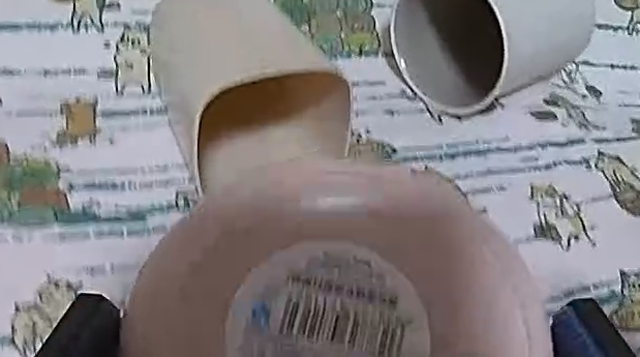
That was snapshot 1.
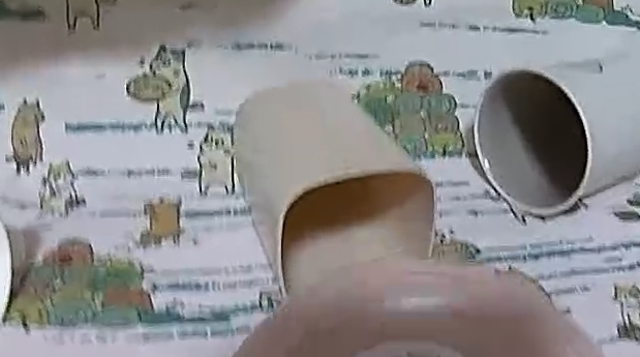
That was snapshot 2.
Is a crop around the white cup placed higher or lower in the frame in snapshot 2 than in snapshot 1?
Lower
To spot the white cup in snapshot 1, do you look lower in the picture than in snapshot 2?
No
